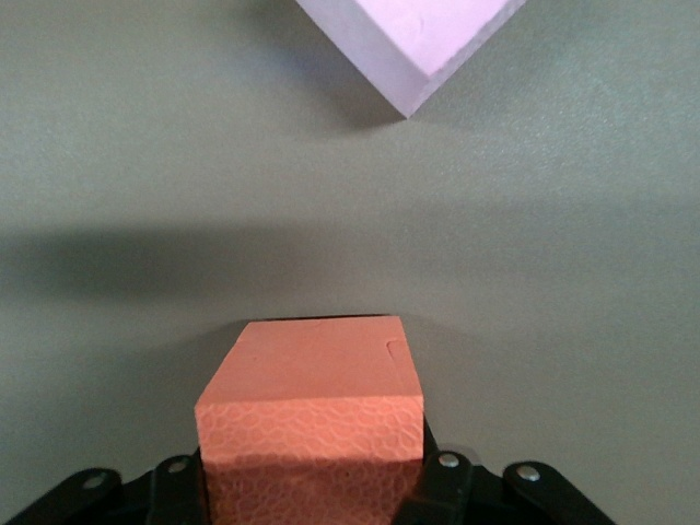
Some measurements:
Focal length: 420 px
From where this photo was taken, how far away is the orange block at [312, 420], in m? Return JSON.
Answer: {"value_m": 0.109}
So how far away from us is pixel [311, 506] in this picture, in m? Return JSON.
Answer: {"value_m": 0.114}
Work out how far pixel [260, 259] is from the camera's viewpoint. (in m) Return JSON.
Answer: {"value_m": 0.173}
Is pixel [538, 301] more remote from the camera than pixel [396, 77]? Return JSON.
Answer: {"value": true}
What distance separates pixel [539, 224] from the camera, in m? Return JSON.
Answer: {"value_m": 0.168}
